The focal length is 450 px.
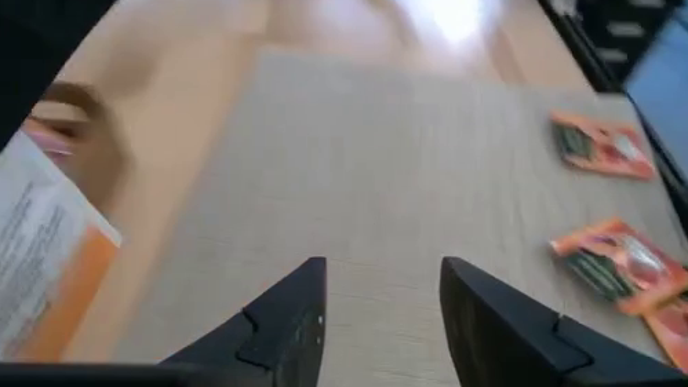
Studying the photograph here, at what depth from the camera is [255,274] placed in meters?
0.272

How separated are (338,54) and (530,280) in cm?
27.5

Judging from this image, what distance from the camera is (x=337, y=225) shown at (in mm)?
304

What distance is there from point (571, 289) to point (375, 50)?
0.289m

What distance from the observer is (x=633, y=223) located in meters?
0.337

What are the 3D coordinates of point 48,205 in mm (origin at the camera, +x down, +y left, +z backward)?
(4, 87, -129)

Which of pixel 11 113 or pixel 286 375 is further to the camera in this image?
pixel 11 113

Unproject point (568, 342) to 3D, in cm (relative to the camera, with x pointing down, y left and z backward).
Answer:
(2.2, -3.3, -6.5)

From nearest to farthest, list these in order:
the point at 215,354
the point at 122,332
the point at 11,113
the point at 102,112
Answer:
the point at 215,354
the point at 11,113
the point at 122,332
the point at 102,112

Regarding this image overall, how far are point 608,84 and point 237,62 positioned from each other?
1.197ft

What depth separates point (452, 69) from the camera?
1.465 ft

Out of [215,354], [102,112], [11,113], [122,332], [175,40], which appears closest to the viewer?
[215,354]

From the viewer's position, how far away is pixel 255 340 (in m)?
0.064

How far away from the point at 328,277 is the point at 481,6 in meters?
0.424

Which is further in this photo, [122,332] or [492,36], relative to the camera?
[492,36]

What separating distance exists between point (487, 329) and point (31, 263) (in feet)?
0.406

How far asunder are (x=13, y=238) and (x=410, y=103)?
1.091ft

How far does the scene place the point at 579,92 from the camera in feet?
1.452

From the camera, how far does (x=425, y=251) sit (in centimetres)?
29.8

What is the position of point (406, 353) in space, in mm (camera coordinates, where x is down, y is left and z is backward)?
(91, -35, -251)

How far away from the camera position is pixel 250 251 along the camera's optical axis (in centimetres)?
28.3

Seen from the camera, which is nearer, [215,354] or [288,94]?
[215,354]

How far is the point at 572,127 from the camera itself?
399 mm
